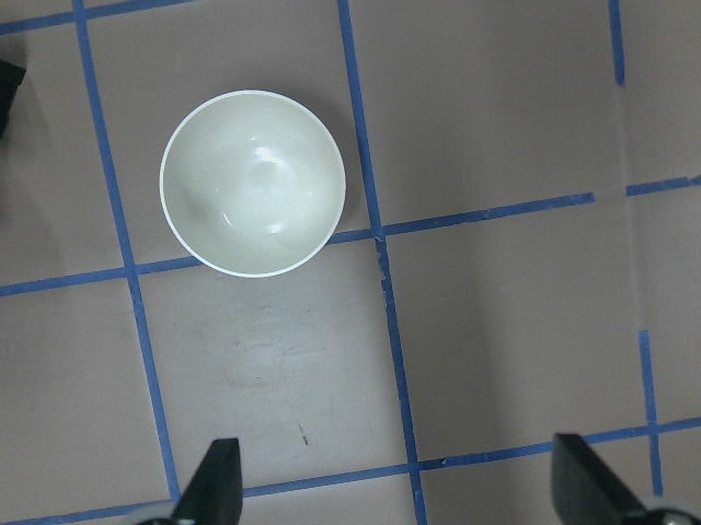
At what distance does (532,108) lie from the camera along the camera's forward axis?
18.59 inches

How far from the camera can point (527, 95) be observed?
471mm

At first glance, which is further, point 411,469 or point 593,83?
point 411,469

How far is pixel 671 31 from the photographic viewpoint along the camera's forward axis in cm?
46.5

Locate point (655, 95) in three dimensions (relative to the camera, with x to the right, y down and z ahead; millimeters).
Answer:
(281, -157, 471)

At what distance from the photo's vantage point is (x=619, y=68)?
468 mm

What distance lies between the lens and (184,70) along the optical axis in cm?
47.1

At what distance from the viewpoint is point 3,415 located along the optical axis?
0.50 m

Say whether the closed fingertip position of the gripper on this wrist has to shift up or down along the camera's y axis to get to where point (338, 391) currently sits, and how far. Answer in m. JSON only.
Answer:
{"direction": "down", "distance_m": 0.067}

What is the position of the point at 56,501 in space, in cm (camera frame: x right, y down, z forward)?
(-30.1, 24.1, 51.3)

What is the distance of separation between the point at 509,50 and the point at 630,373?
1.088 ft

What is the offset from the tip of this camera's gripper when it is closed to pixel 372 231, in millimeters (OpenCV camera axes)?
(6, -89, 326)

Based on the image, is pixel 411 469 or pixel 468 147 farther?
pixel 411 469

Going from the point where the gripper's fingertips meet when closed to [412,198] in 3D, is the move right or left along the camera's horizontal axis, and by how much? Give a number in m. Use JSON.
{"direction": "right", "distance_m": 0.043}

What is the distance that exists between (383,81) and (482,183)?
0.13 m

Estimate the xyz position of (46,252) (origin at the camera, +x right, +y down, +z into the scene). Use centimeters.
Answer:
(-29.5, -1.2, 48.7)

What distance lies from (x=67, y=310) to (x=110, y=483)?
18.1 cm

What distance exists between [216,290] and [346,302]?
127mm

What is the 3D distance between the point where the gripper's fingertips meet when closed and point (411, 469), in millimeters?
382

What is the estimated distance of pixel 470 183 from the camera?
1.574 feet

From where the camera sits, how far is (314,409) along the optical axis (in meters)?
0.50

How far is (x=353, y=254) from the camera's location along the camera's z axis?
0.49 metres

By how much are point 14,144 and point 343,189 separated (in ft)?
1.05

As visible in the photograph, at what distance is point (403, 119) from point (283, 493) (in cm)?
38.7
